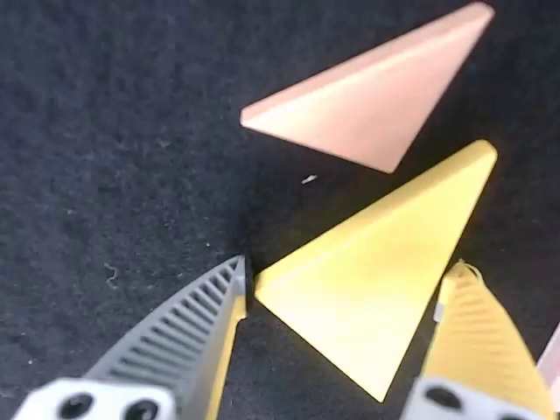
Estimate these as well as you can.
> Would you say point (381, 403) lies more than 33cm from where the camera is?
nope
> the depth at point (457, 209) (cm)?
Its depth is about 9.4cm.
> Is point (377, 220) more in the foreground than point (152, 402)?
nope
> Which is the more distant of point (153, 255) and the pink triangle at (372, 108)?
My answer is point (153, 255).
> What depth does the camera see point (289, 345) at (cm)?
Point (289, 345) sits about 13.1cm away.
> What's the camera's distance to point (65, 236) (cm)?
10.3cm.
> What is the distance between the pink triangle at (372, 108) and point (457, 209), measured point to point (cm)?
Just about 3.2cm.
